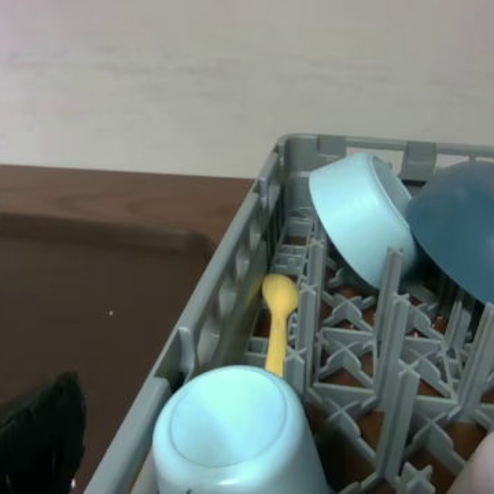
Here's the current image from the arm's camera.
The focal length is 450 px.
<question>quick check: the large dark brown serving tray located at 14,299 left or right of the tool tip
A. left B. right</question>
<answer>A. left</answer>
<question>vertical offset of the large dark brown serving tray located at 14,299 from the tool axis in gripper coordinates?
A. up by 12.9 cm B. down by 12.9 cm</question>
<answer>B. down by 12.9 cm</answer>
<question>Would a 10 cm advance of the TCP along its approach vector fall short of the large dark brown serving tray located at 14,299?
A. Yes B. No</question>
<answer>A. Yes</answer>
